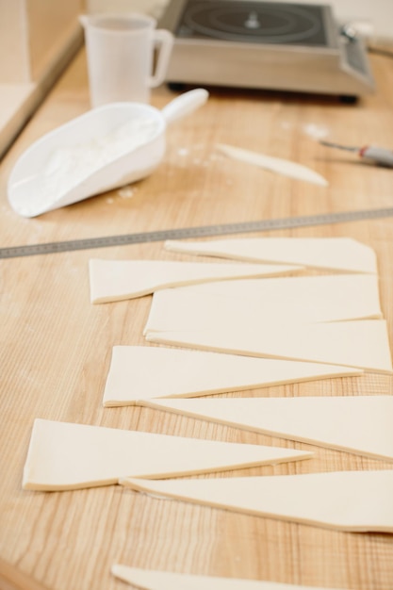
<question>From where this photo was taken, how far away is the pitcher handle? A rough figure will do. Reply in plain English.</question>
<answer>The pitcher handle sits about 5 feet away.</answer>
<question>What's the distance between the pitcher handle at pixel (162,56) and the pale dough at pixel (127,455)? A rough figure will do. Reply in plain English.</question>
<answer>Approximately 2 feet.</answer>
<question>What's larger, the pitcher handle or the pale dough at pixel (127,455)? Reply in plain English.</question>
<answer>The pale dough, I'd say.</answer>
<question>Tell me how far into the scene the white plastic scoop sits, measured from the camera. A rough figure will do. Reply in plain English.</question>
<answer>Estimated at 4 feet.</answer>
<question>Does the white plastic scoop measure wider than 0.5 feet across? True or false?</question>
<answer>false</answer>
